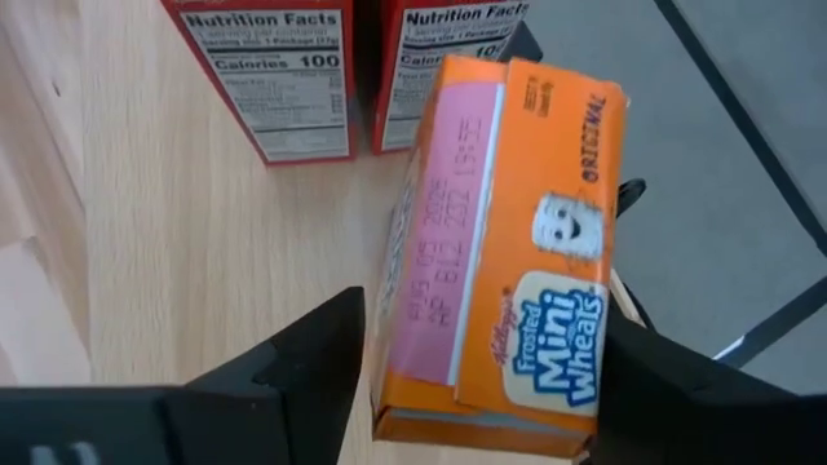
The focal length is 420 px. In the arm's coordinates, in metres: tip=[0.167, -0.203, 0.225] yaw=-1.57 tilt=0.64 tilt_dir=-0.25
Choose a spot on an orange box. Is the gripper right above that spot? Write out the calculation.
Orange box: pixel (428, 246)
Spot straight below the gripper: (456, 305)
Error right in the image ≈ -0.016 m
Error up in the image ≈ 0.007 m
Image right, in the arm's axes = (cos(yaw), sin(yaw)) = (cos(-1.57), sin(-1.57)) = (0.001, -1.000)
Image up, in the arm's axes = (-sin(yaw), cos(yaw)) = (1.000, 0.001)
Move = error right × image right + error up × image up = -0.016 × (0.001, -1.000) + 0.007 × (1.000, 0.001) = (0.007, 0.016) m
New position = tip + move = (0.167, -0.203) + (0.007, 0.016) = (0.174, -0.187) m
Distance to move = √(0.007² + 0.016²) = 0.017 m
Lined up (within 0.02 m)? 0.017 < 0.02, so yes
